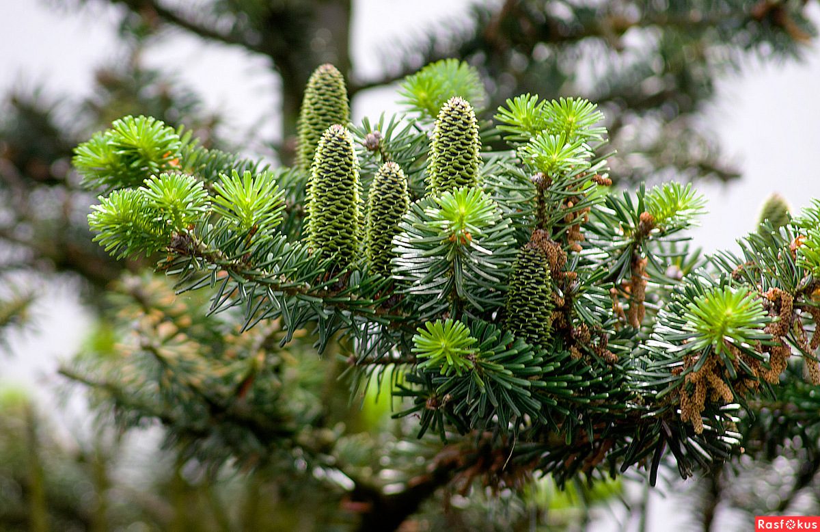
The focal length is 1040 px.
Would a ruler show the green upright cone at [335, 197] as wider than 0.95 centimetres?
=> yes
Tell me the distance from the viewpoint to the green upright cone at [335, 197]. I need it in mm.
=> Its depth is about 456 millimetres.
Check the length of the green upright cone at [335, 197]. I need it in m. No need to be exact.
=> About 0.06 metres, I think.
